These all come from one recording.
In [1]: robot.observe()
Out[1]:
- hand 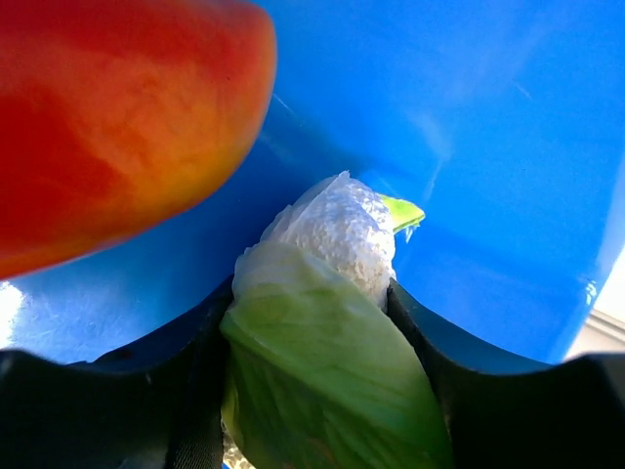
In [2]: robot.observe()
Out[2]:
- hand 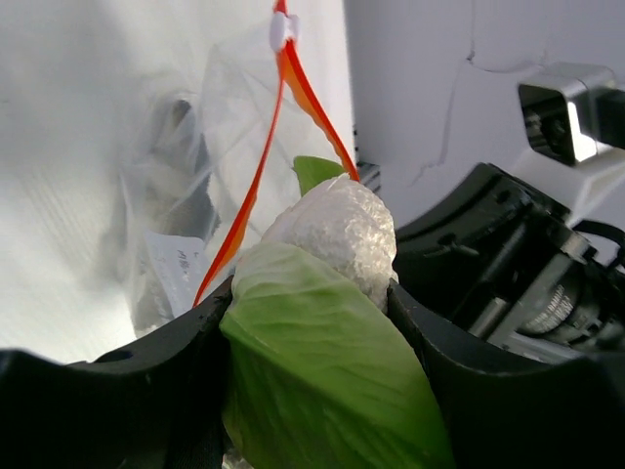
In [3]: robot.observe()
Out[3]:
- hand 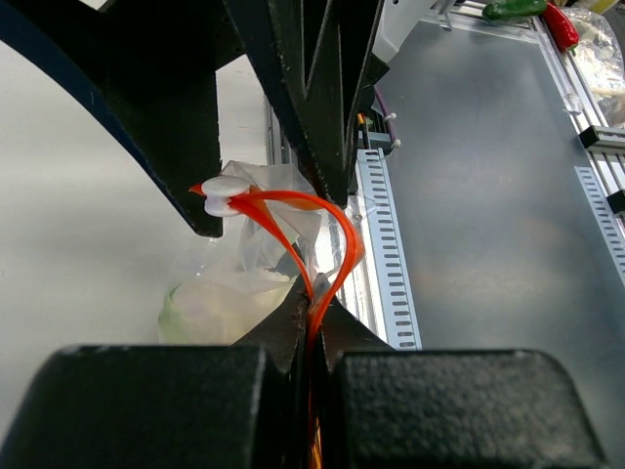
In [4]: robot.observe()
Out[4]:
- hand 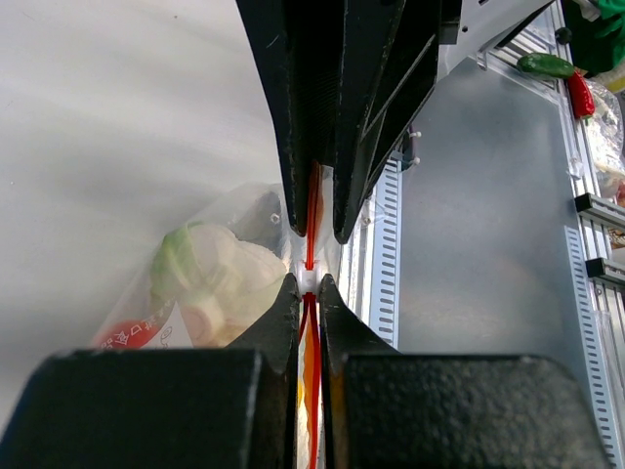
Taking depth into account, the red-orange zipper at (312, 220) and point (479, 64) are 27.4 in apart.
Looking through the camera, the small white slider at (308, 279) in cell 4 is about 5.3 in away.
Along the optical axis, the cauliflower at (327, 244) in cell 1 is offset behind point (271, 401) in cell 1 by 1.3 in.
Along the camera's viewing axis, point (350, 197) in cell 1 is 5.4 in out.
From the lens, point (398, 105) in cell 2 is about 25.0 in away.
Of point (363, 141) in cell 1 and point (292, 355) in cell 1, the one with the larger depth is point (363, 141) in cell 1.
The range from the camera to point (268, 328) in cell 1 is 3.6 in.
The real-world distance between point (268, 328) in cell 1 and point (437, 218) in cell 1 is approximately 7.5 in.
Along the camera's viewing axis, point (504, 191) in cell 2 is 7.5 in out.
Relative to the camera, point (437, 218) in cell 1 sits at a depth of 10.0 in.
